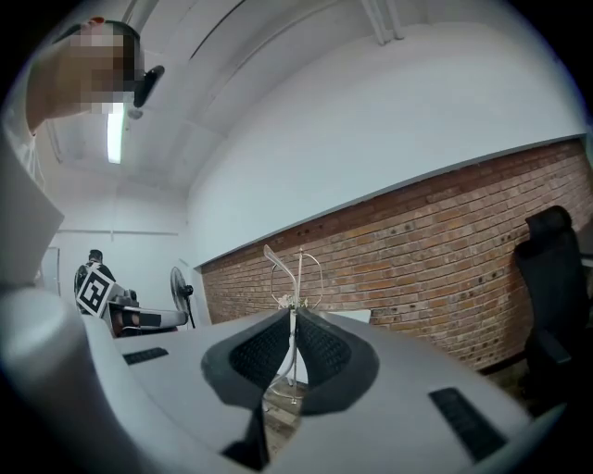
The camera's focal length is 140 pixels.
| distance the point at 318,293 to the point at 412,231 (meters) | 0.744 |
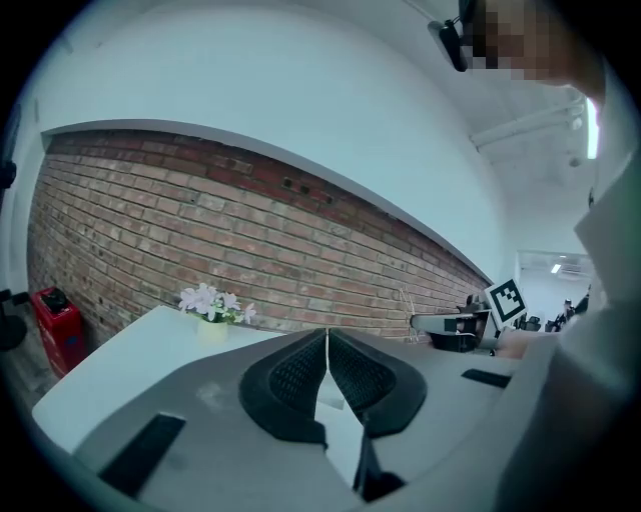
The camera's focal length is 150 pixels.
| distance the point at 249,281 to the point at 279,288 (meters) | 0.121 |
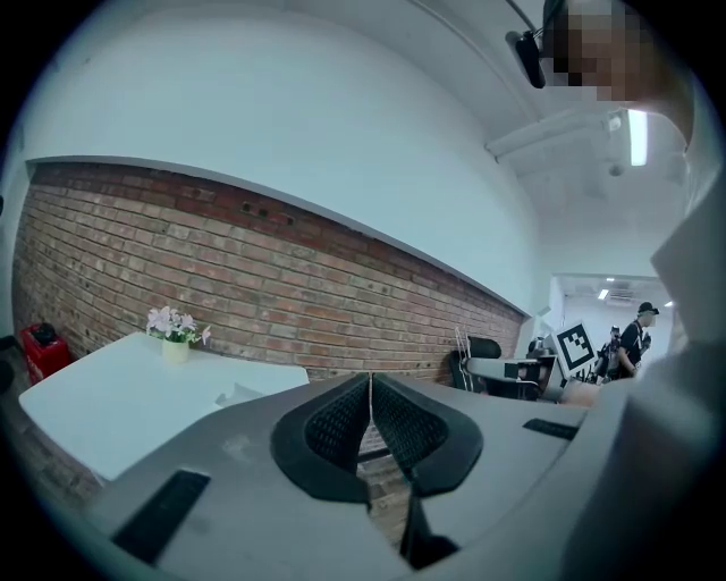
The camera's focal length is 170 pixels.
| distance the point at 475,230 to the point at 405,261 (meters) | 0.601 |
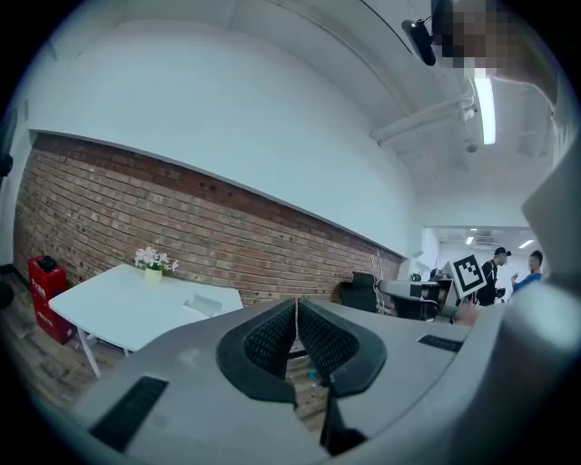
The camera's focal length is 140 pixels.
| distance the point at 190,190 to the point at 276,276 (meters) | 0.849 |
